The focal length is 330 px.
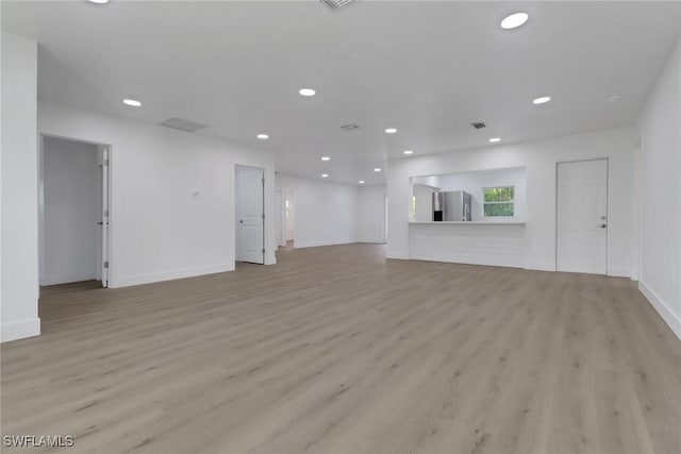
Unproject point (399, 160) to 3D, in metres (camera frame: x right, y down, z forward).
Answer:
(1.48, -1.68, 8.30)

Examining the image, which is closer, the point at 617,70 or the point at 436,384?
the point at 436,384

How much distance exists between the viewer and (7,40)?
2818 millimetres

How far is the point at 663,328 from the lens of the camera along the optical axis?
3039 mm

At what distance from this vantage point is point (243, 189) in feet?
26.0

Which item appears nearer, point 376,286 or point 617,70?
point 617,70

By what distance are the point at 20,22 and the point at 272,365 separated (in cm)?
339

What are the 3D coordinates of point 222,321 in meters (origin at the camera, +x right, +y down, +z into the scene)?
(-1.17, 0.94, 3.30)

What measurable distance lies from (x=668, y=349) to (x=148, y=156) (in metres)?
6.71

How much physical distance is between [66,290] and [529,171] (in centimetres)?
820

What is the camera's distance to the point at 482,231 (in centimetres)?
733

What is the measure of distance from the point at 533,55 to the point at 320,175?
8.80 meters

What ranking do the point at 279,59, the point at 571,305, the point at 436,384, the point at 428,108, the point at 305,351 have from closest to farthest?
1. the point at 436,384
2. the point at 305,351
3. the point at 279,59
4. the point at 571,305
5. the point at 428,108

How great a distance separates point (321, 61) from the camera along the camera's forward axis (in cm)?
327

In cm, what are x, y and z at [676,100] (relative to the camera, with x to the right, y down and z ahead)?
(306, -115, 302)

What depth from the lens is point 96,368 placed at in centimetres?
225

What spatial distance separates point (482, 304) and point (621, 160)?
4.13 metres

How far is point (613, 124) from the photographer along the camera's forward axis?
5.43 m

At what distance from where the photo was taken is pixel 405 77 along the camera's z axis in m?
3.62

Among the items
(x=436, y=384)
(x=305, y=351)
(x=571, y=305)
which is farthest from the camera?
(x=571, y=305)

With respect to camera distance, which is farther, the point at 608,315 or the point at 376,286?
the point at 376,286

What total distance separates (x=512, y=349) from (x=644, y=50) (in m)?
3.02

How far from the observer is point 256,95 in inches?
164
